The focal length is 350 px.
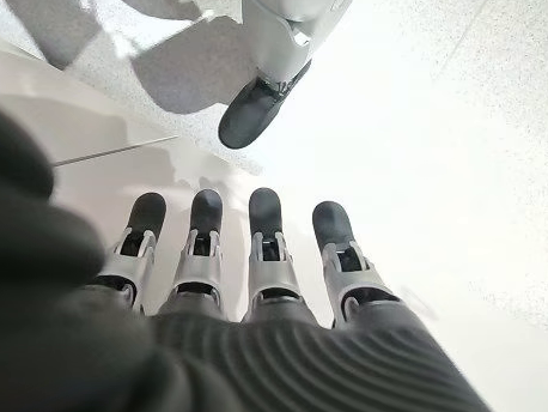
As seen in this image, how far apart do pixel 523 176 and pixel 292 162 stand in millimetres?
341

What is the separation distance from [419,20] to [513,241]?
1.177ft

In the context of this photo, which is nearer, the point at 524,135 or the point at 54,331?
the point at 54,331

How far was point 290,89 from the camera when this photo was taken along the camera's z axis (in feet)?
1.782

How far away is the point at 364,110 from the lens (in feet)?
1.883

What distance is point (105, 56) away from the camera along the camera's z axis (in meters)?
0.501

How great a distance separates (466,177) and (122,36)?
0.557 meters

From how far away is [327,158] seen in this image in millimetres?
574

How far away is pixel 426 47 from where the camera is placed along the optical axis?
0.571m

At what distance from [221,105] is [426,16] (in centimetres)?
31.9

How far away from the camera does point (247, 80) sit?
53.3 cm

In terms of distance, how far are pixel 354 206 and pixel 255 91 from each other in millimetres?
233

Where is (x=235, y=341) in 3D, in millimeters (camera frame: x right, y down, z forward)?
(-7, 25, 65)

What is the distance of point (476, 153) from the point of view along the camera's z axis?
0.599 metres

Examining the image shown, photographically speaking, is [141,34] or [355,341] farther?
[141,34]

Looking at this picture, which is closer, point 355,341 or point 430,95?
point 355,341

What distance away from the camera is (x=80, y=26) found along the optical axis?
491 millimetres

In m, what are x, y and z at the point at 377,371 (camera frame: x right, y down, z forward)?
(0.017, 0.028, 0.065)

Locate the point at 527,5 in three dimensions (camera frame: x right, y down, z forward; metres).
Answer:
(0.353, -0.285, 0.574)

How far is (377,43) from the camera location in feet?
1.847

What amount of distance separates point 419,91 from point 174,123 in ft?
1.208
